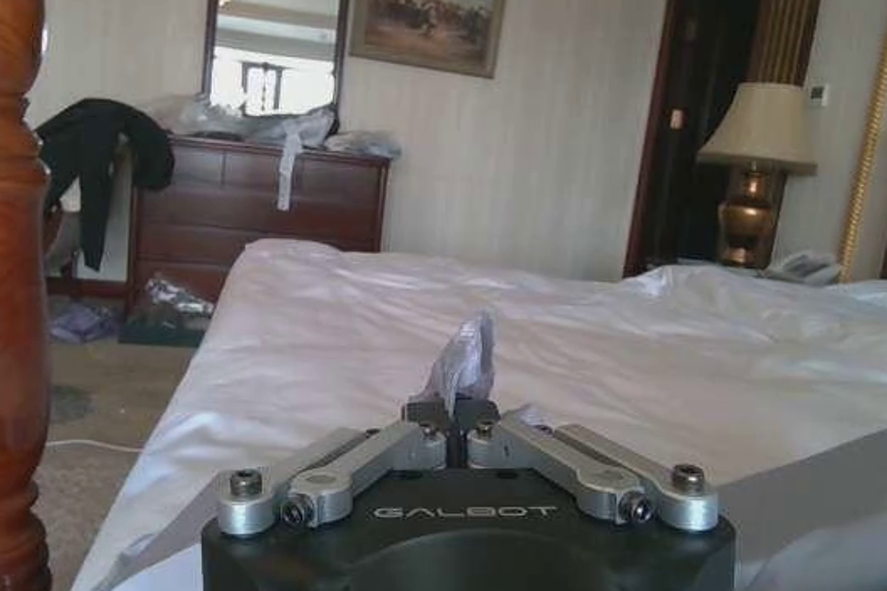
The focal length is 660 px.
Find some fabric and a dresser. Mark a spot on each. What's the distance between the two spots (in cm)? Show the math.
Fabric: pixel (729, 373), depth: about 97.0 cm
Dresser: pixel (195, 225), depth: about 307.4 cm
Offset across the image: about 150.4 cm
Depth offset = 307.4 - 97.0 = 210.4 cm
Distance = sqrt(offset across the image^2 + depth offset^2) = sqrt(150.4^2 + 210.4^2) = 258.6 cm
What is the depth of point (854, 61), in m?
2.49
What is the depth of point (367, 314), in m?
1.07
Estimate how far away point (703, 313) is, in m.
1.49
